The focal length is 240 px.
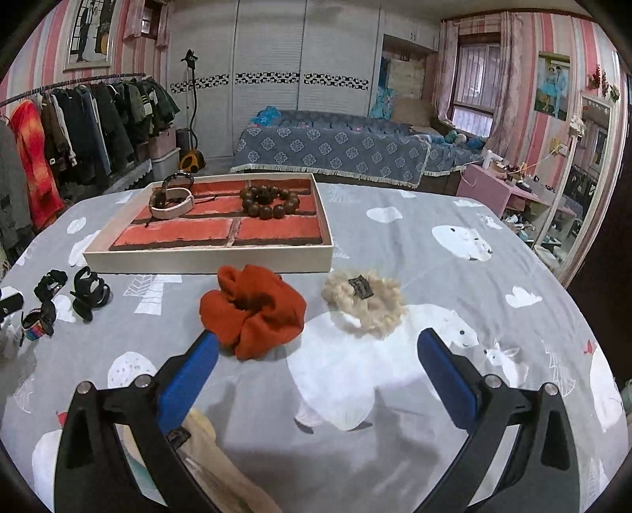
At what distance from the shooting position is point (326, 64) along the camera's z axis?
253.7 centimetres

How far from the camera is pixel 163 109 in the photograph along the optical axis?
1.716m

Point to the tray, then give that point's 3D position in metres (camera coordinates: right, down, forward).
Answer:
(209, 261), at (-0.113, 0.002, 0.241)

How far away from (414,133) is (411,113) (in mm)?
644

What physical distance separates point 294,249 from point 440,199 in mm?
388

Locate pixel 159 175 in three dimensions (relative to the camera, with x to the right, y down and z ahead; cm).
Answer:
(-181.5, -97.6, 227.5)

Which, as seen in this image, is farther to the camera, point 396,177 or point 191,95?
point 191,95

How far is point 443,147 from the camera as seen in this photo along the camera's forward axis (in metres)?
1.505

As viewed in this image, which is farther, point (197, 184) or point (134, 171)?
point (134, 171)

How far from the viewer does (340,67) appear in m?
2.569

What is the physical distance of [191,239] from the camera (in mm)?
302

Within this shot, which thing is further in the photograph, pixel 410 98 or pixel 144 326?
pixel 410 98

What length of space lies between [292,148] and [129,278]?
4.523 ft

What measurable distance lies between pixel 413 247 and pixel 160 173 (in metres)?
2.920

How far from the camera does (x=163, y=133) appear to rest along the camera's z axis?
6.935ft

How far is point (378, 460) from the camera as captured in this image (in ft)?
0.385

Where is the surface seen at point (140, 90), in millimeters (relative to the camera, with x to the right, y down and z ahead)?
(-1572, -1500, 1330)

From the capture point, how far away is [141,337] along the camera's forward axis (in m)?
0.177
